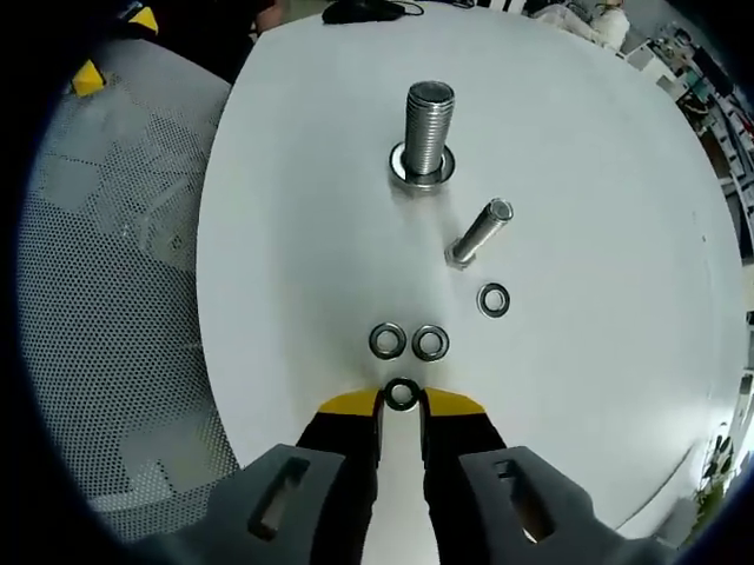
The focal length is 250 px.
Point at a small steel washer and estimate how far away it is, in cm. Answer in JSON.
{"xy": [389, 326], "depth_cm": 13.1}
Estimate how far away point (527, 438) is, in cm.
11.7
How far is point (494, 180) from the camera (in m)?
0.143
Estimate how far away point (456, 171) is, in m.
0.144
